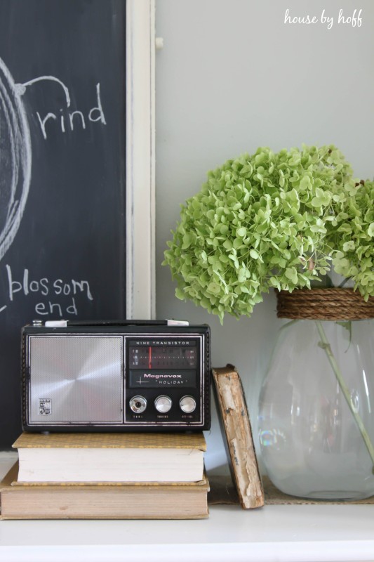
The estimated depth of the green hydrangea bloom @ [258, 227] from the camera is 0.87 metres.
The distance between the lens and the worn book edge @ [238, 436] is 0.88 metres.
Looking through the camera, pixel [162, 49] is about 1.05 metres away.
